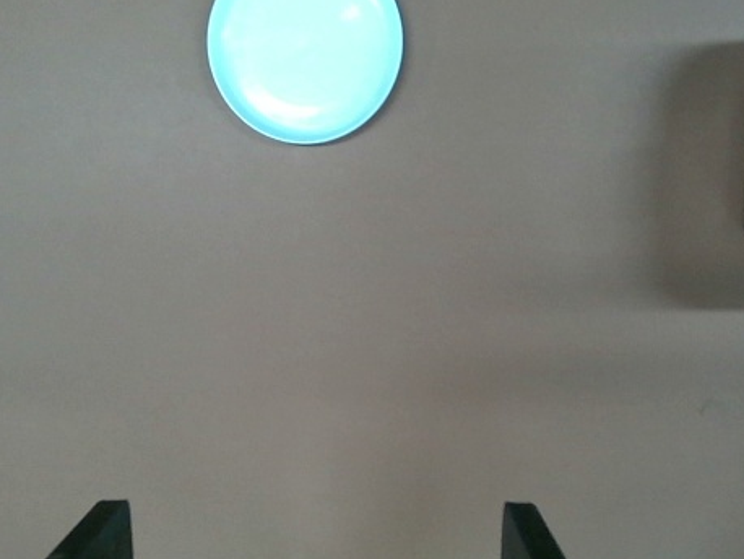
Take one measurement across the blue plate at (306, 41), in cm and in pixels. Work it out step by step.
Actual span: about 18.4 cm
Opposite edges: (208, 41), (402, 41)
Span in pixels = 402 - 208 = 194 px
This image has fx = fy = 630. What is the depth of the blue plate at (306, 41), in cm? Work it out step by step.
Depth = focal length * actual span / span in pixels = 630 * 18.4 / 194 = 59.8 cm
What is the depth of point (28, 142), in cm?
64.1
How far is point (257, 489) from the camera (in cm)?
69.7
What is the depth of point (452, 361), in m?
0.659
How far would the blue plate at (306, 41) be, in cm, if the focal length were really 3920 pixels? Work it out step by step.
Depth = focal length * actual span / span in pixels = 3920 * 18.4 / 194 = 371.8 cm
